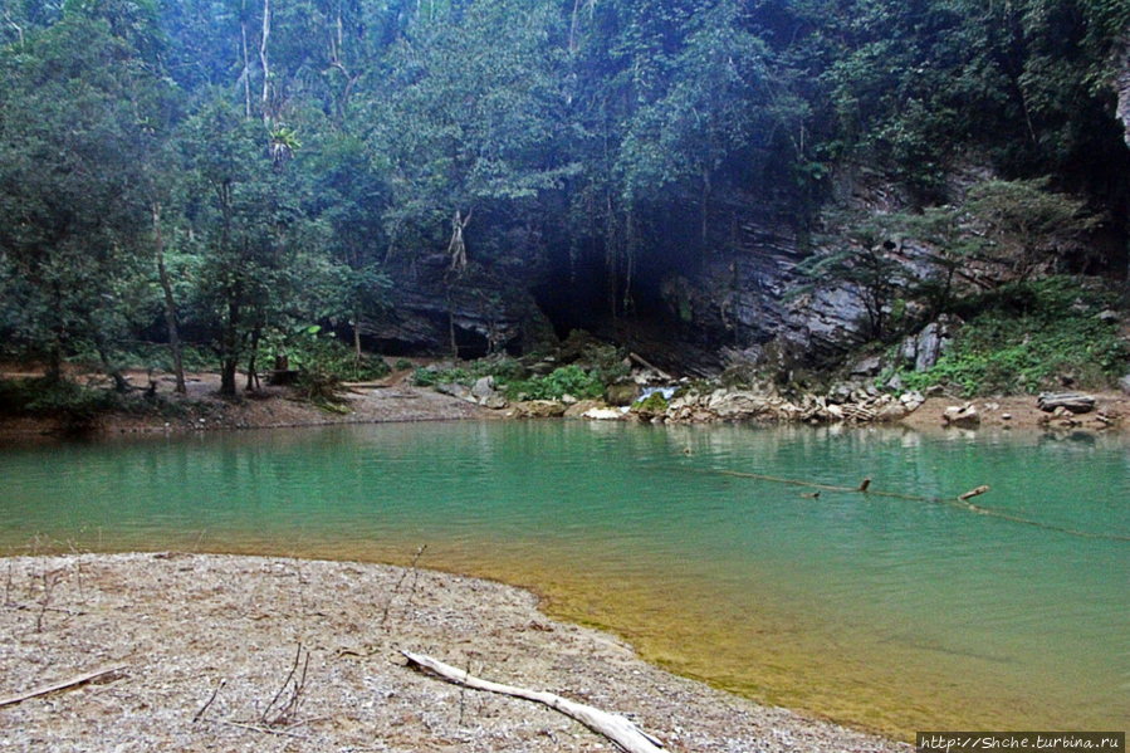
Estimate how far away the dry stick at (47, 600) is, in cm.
478.7
